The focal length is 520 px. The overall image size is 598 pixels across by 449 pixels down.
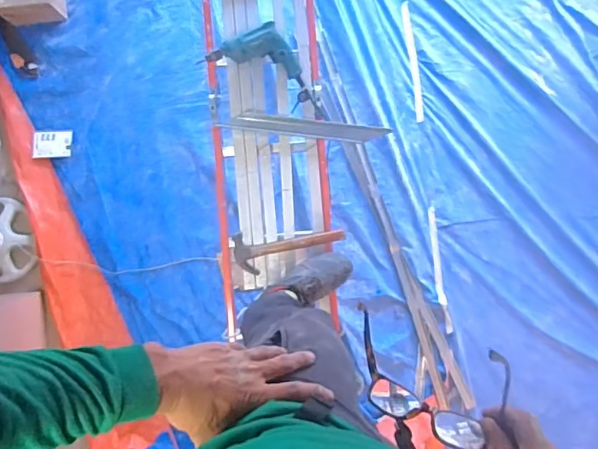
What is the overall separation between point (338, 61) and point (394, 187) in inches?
27.47

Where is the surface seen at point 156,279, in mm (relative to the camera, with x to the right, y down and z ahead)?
(-723, 279, 2623)

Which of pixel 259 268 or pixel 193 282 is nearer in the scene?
pixel 259 268

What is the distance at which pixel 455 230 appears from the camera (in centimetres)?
264.4

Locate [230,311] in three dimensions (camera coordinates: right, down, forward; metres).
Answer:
(-0.202, 0.257, 1.522)

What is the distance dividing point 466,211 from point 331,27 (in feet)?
3.795

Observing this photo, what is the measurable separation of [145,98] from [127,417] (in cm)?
242.1

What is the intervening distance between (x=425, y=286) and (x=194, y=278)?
116.5cm

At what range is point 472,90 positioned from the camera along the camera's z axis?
2.657m

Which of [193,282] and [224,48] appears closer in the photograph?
[224,48]

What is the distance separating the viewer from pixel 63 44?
8.324 feet

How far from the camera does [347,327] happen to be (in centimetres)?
251.3

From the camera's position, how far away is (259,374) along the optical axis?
1.794 feet

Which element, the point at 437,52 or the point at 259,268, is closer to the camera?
the point at 259,268

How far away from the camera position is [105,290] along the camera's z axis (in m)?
2.573

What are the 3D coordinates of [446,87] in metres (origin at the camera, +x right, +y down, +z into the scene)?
(0.760, -0.704, 2.655)

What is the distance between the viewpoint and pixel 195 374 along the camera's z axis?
48.8 cm

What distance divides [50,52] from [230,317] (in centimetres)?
182.5

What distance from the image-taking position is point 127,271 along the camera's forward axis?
2602 mm

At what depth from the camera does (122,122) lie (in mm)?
2524

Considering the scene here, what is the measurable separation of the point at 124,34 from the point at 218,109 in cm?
136.5
